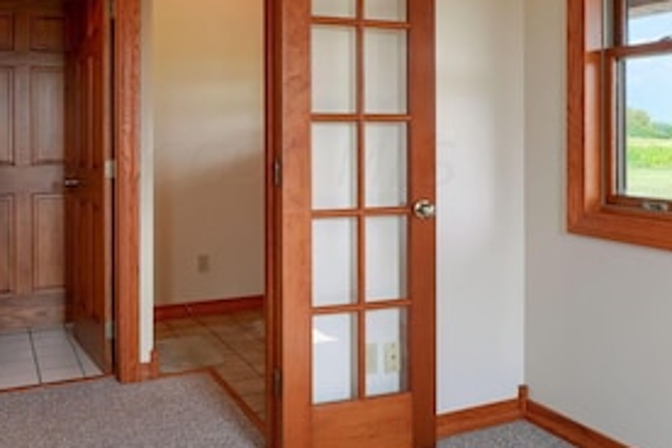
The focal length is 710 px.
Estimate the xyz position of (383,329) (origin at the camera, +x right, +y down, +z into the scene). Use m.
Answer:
(0.18, 0.41, 2.87)

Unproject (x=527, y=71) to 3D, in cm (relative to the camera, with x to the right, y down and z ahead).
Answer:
(82, -67, 308)

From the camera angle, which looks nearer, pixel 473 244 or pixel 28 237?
pixel 473 244

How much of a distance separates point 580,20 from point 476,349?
1.43 m

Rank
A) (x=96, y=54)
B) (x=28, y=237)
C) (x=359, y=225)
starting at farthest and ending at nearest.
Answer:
(x=28, y=237) → (x=96, y=54) → (x=359, y=225)

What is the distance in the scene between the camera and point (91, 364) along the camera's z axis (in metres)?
3.87

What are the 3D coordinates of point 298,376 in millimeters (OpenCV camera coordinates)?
(-145, 547, 2646)

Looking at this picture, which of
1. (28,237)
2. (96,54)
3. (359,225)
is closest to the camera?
(359,225)

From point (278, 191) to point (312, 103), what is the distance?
37 cm

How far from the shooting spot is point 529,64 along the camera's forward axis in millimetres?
3065

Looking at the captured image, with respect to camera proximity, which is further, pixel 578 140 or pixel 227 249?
pixel 227 249

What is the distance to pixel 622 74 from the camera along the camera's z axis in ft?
9.28

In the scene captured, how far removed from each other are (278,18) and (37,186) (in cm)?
266

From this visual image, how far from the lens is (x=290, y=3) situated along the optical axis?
2488 mm

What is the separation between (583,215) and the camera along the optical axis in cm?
288

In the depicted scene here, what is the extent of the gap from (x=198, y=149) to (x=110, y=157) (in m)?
1.42

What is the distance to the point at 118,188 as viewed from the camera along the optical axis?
3.51 metres

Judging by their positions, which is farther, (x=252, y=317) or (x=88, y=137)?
(x=252, y=317)

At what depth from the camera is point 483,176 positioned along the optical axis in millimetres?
3062

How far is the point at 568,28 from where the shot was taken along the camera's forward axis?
2.86m

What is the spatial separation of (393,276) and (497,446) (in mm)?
792

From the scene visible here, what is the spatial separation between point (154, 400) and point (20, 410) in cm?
59

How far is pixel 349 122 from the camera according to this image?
8.93ft
